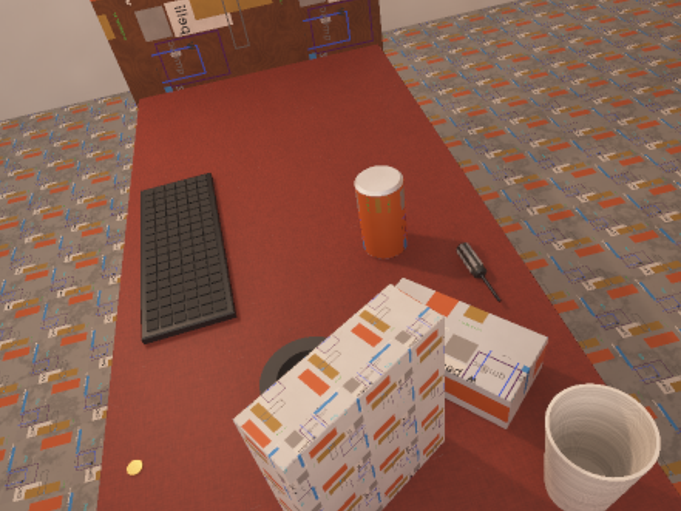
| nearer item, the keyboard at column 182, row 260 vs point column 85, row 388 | The keyboard at column 182, row 260. |
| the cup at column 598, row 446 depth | 0.523 metres. |
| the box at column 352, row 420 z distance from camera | 0.403 metres. |
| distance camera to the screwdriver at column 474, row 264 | 0.736 metres. |
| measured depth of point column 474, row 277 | 0.736 metres. |
